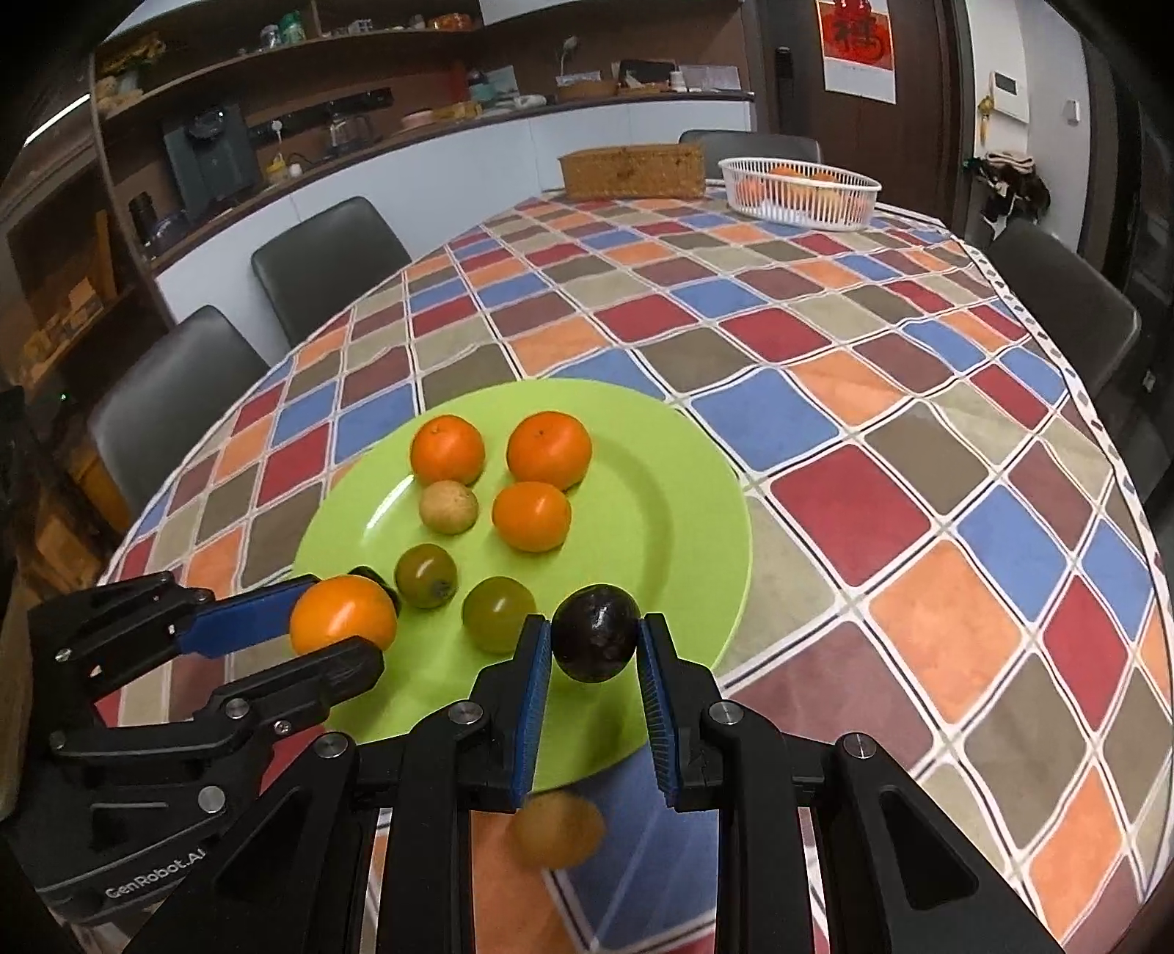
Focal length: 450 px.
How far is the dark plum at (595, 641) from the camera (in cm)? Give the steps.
Physical size ≈ 2.7 cm
Opposite edges: (595, 584), (595, 682)
Size in pixels = 682 - 584 = 98 px
Depth = focal length × physical size / size in pixels = 450 × 2.7 / 98 = 12.4 cm
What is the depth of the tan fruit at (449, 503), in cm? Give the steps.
Physical size ≈ 2.4 cm
Opposite edges: (449, 481), (449, 534)
Size in pixels = 534 - 481 = 53 px
Depth = focal length × physical size / size in pixels = 450 × 2.4 / 53 = 20.4 cm
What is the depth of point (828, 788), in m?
0.063
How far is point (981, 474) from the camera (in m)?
0.188
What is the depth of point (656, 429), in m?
0.216
